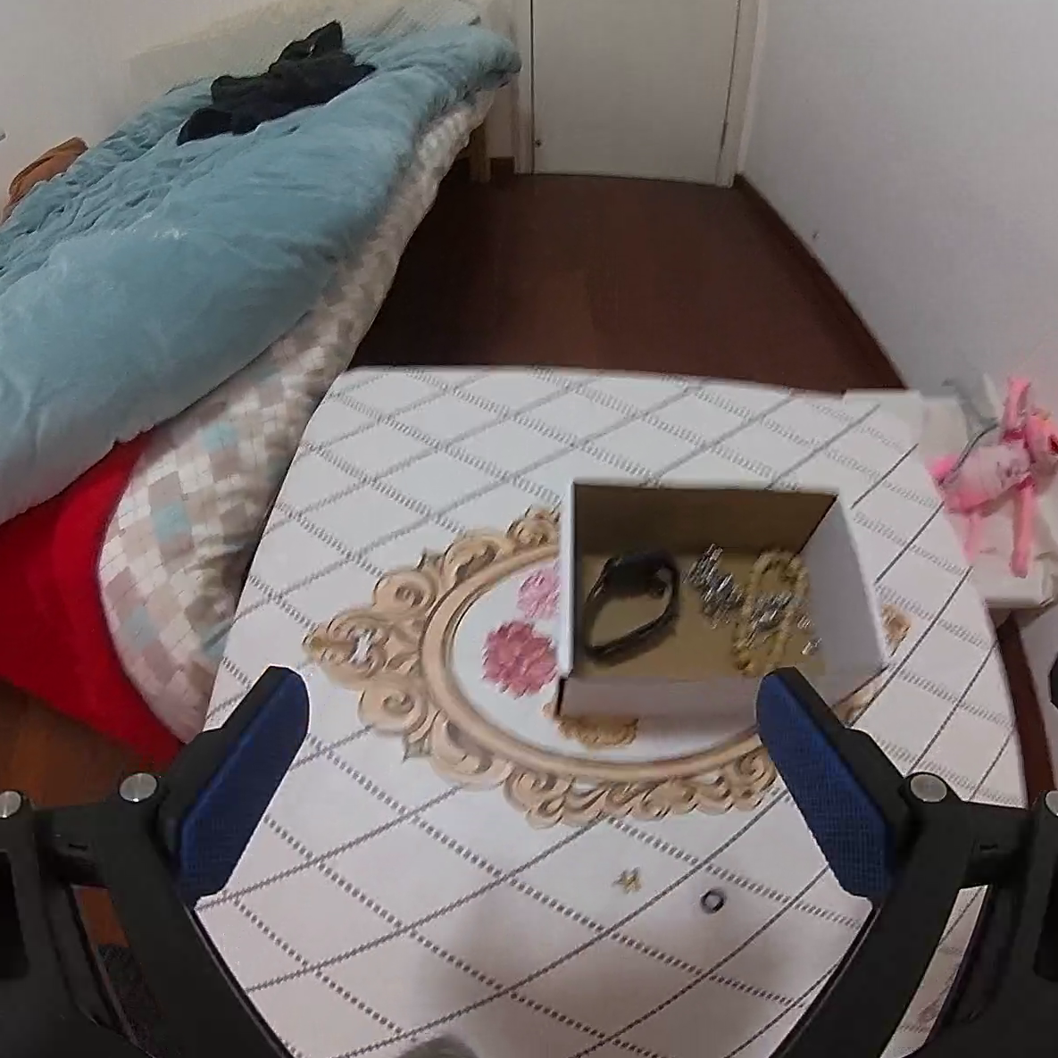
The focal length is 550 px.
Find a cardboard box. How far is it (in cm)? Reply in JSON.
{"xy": [755, 522], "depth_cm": 32.9}
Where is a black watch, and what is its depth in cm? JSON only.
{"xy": [631, 575], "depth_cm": 32.9}
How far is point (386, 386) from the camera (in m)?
0.47
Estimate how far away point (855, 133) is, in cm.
101.1
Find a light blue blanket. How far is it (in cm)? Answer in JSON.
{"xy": [145, 273], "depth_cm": 34.2}
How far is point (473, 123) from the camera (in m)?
1.21
